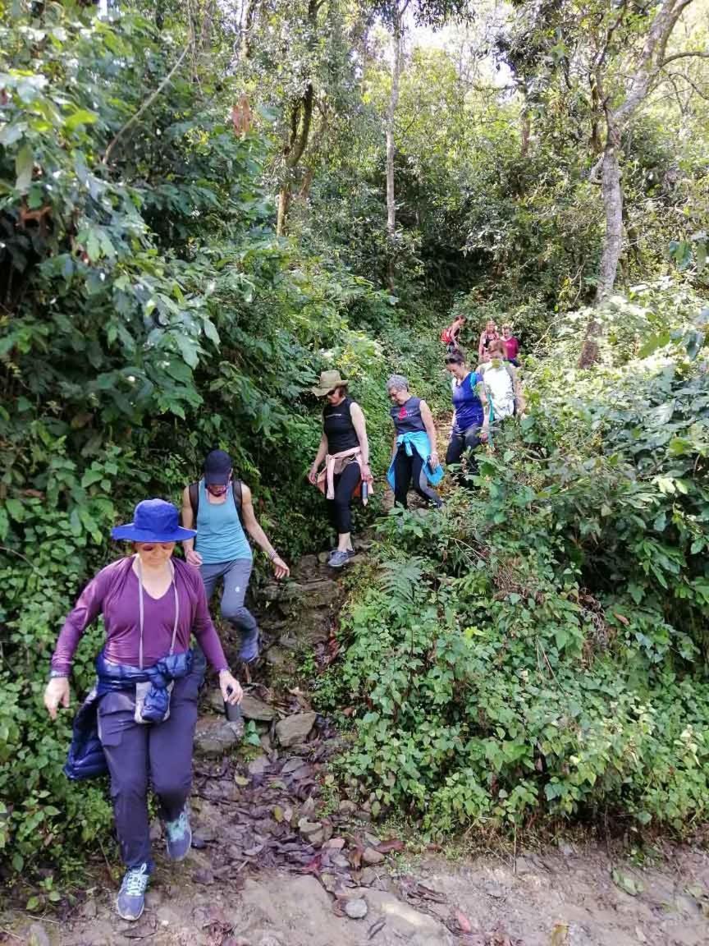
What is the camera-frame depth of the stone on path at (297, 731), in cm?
444.9
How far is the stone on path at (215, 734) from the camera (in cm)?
426.2
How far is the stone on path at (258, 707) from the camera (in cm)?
455.9
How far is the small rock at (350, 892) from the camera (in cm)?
337.5
